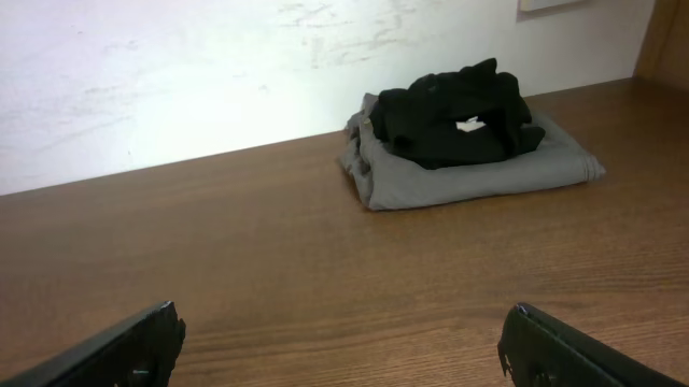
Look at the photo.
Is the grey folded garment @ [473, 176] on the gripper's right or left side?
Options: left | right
right
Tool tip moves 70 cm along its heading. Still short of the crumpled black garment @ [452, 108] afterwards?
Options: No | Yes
No
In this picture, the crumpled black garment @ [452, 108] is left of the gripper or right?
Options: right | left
right
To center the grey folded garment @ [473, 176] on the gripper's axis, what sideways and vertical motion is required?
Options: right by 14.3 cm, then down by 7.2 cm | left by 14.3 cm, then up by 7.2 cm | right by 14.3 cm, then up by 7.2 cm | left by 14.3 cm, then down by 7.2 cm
right by 14.3 cm, then down by 7.2 cm
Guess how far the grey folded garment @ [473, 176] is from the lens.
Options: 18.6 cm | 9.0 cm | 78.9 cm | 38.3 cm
38.3 cm
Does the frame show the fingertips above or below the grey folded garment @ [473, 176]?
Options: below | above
below
